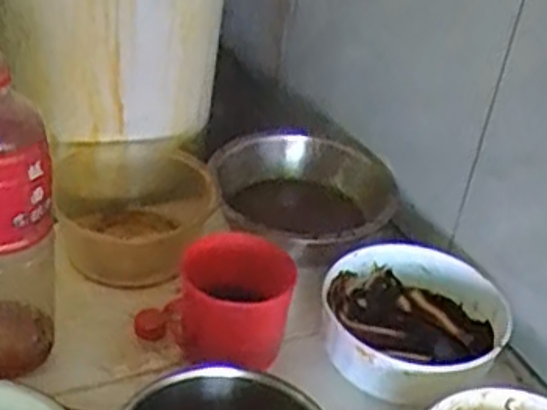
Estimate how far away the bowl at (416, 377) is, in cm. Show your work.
Endpoints: (321, 323), (512, 323)
Actual size ≈ 17.9 cm
Apparent size = 512 - 321 = 191 px
Focal length ≈ 880 px
Depth = focal length · actual size / apparent size = 880 · 17.9 / 191 = 82.5 cm
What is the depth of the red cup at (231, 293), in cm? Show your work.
Endpoints: (240, 231), (240, 366)
Actual size ≈ 12.2 cm
Apparent size = 366 - 231 = 135 px
Depth = focal length · actual size / apparent size = 880 · 12.2 / 135 = 79.5 cm
